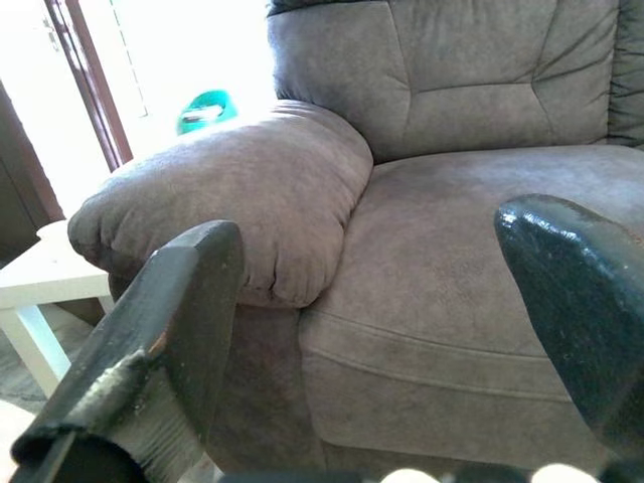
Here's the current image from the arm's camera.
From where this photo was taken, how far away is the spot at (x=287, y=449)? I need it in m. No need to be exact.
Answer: 0.52
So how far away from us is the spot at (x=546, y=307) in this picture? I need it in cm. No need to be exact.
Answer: 8
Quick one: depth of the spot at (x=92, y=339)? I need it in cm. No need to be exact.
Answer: 6
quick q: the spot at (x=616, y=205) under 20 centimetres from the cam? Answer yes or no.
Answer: No
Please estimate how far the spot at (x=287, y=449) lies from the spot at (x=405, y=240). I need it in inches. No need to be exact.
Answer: 12
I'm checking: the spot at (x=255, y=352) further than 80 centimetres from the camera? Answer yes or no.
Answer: No
